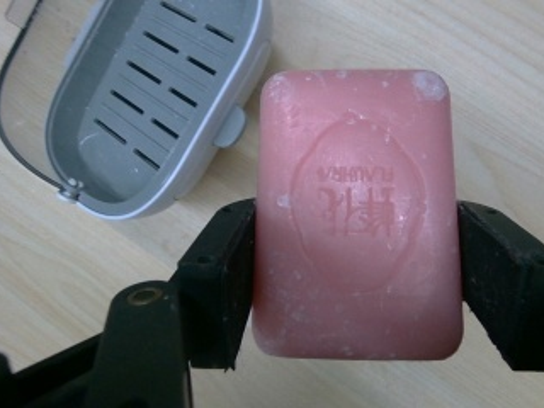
To push the pink soap bar off the nearer of the photo's left and right edges, which side of it do I poke, left or right?
Answer: Left
Is more or less of the pink soap bar found on the photo's left half than on its right half?
Answer: Less
